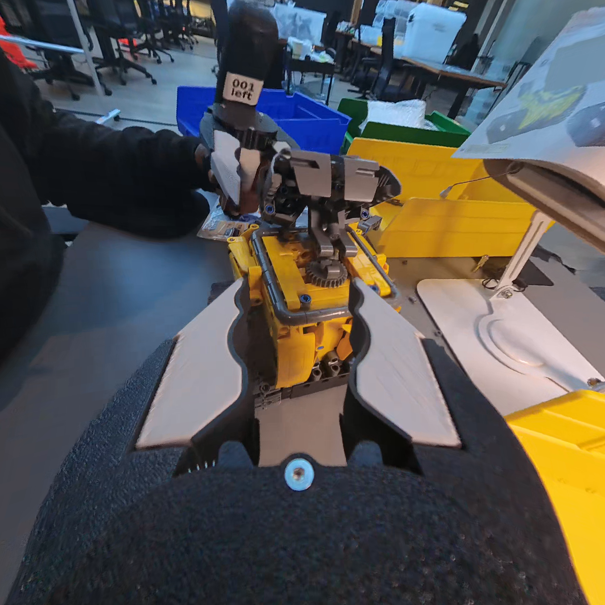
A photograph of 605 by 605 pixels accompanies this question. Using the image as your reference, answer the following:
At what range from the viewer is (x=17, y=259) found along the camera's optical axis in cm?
23.9

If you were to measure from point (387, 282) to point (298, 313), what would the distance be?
2.73 inches

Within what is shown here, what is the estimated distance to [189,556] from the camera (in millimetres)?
41

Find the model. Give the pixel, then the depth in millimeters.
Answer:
(304, 297), 157 millimeters

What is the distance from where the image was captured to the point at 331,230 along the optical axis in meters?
0.164

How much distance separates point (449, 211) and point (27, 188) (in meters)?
0.476

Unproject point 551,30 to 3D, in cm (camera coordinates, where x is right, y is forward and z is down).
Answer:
(349.1, 369.7, -380.7)

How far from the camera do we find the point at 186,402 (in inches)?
2.73

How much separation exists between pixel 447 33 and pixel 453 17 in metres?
0.124

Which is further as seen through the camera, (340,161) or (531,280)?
(531,280)

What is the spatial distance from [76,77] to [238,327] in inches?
178.06

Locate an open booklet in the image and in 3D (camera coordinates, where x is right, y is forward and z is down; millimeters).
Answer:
[547, 104], at (197, 212, -159)

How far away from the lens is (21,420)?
191mm

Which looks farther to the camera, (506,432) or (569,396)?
(569,396)

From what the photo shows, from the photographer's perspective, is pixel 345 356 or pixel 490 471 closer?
pixel 490 471

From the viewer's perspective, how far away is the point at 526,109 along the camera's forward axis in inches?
8.92

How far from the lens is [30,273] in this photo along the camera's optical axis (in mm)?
251

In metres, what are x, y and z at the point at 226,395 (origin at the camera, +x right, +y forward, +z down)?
(-0.021, 0.071, 0.025)

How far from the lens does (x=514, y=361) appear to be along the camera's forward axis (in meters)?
0.287
